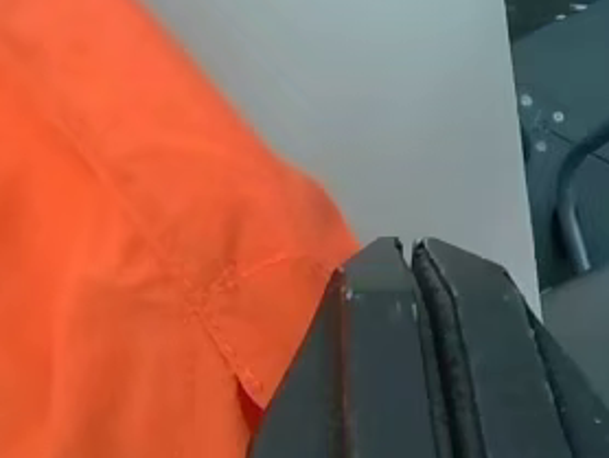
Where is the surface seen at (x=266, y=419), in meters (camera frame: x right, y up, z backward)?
(-0.003, -0.015, -0.068)

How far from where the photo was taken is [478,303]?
7.8 centimetres

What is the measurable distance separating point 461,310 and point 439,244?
14mm

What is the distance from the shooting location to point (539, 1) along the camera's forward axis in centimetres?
46.1

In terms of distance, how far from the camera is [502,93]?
0.225 metres

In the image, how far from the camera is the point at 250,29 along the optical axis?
22.9 cm

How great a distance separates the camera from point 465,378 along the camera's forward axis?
0.231ft

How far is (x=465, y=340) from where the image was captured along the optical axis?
0.074 meters

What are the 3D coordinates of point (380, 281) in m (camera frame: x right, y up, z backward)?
(0.007, -0.005, -0.082)

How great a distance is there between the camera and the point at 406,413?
2.62 inches

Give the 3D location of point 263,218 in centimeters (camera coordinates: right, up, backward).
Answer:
(-0.5, 0.1, -11.7)

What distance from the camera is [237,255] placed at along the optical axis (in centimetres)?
11.3

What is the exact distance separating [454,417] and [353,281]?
19 mm

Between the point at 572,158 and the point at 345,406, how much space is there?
1054 mm

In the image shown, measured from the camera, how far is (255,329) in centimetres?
11.3
